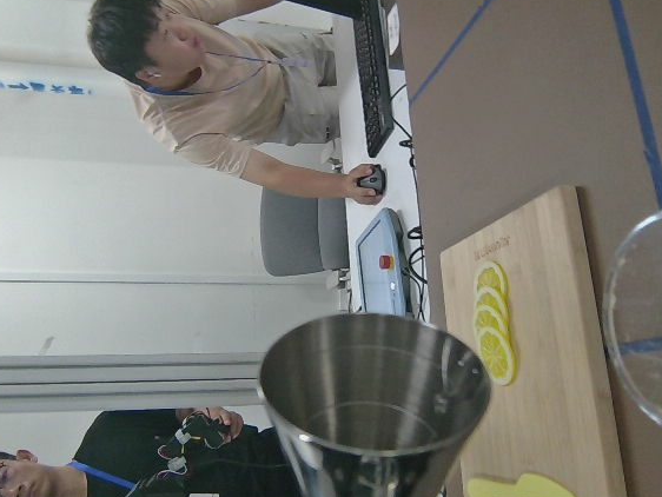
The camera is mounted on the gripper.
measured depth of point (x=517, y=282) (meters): 0.5
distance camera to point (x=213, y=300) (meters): 2.6
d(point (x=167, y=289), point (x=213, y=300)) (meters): 0.2
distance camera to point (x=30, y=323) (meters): 2.4
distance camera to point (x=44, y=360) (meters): 0.6
